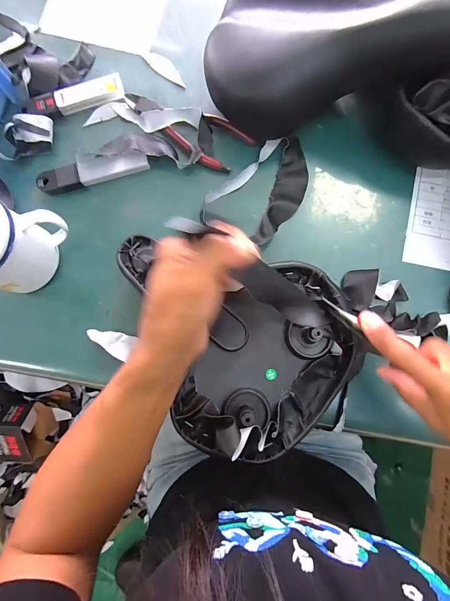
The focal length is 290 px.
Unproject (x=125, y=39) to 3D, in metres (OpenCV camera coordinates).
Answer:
(-0.126, -0.330, 0.368)

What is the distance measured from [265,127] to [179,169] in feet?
0.354

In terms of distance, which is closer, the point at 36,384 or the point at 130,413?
the point at 130,413

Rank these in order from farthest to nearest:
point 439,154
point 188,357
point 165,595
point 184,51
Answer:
point 184,51
point 439,154
point 188,357
point 165,595

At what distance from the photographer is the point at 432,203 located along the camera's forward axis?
0.329 meters

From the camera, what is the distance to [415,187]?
33.2 cm

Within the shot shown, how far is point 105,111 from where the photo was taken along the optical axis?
13.97 inches

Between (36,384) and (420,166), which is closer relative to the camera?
(420,166)

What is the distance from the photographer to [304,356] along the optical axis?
265mm

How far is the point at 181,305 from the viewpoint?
0.182 m

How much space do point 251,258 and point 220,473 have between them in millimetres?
312

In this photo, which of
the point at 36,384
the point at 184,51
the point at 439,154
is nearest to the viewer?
the point at 439,154

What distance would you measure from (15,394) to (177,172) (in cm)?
63.1

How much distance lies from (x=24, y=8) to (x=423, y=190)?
0.641 m

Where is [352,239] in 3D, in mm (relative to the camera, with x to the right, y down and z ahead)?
(145, -69, 330)

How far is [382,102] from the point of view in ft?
1.060

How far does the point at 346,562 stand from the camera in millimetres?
158

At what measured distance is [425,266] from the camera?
32.0 cm

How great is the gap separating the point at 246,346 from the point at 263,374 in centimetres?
3.1

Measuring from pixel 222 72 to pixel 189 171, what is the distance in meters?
0.099

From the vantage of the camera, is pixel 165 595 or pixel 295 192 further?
pixel 295 192

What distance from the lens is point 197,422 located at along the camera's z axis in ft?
0.815

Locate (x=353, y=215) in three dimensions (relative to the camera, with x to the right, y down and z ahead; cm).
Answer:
(14.7, -9.8, 33.2)
